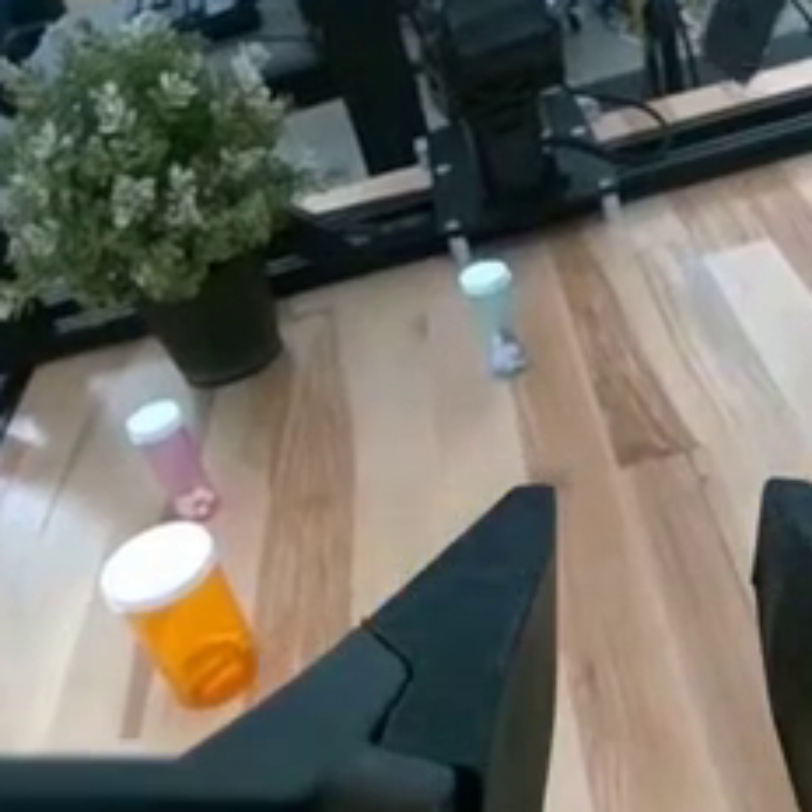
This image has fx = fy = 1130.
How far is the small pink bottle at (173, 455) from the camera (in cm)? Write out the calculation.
Physical size ≈ 6.8 cm
Edge pixels: (144, 406), (210, 517)
Apparent size = √((210 − 144)² + (517 − 406)²) = 129 px
Distance from the camera = focal length × physical size / apparent size = 1130 × 6.8 / 129 = 59.6 cm
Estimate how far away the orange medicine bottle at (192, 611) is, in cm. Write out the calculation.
Physical size ≈ 3.8 cm
Edge pixels: (143, 637), (233, 591)
Apparent size = √((233 − 143)² + (637 − 591)²) = 101 px
Distance from the camera = focal length × physical size / apparent size = 1130 × 3.8 / 101 = 42.5 cm
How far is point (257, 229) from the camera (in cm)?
60.9
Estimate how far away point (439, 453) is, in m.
0.584
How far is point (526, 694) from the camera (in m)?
0.077
